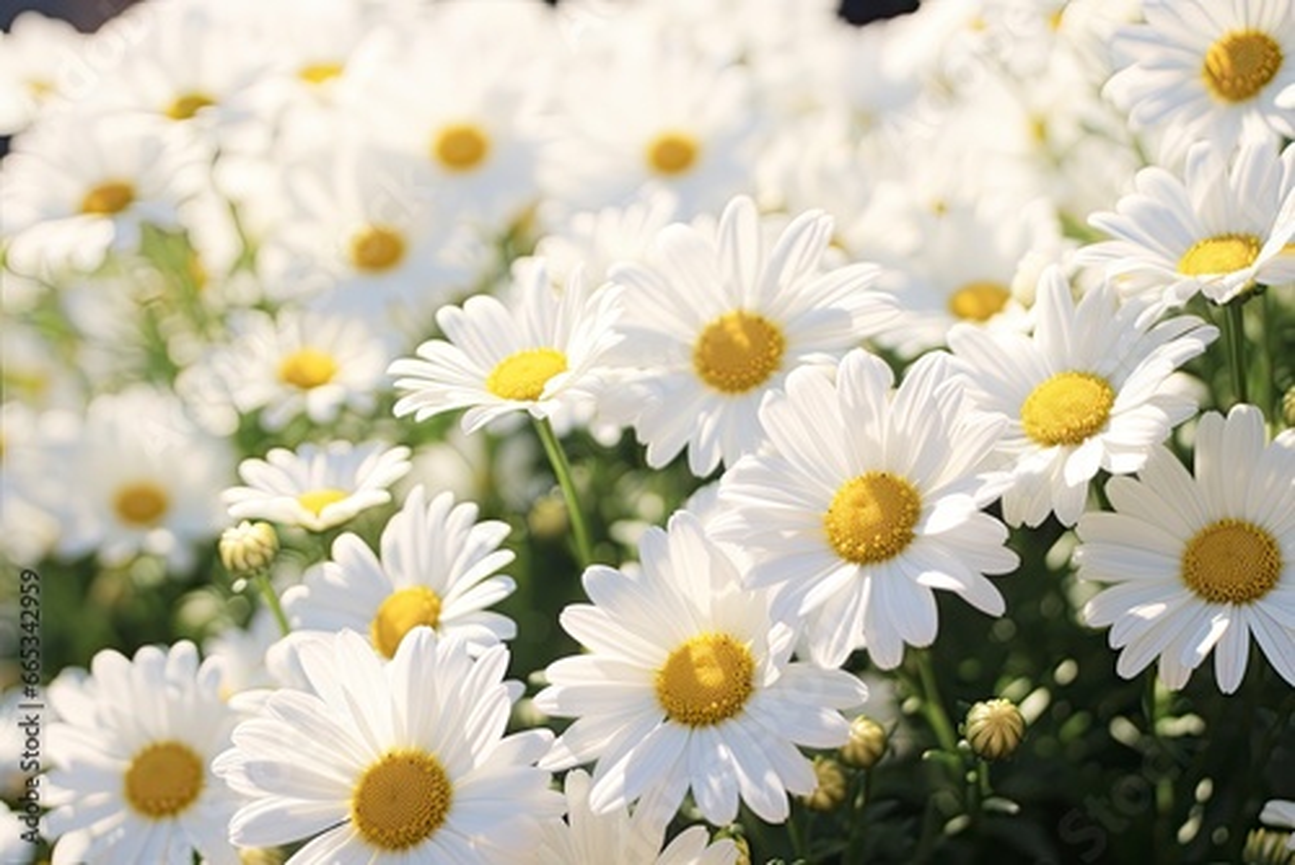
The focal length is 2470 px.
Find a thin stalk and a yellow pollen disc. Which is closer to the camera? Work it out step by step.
Thin stalk: at (565, 490), depth ~ 36.8 cm
Yellow pollen disc: at (705, 679), depth ~ 33.3 cm
Depths: 33.3 < 36.8
Answer: yellow pollen disc
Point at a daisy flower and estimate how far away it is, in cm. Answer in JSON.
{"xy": [690, 687], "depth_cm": 33.4}
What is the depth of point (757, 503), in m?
0.330
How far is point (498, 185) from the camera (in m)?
0.484
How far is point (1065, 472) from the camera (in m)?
0.336
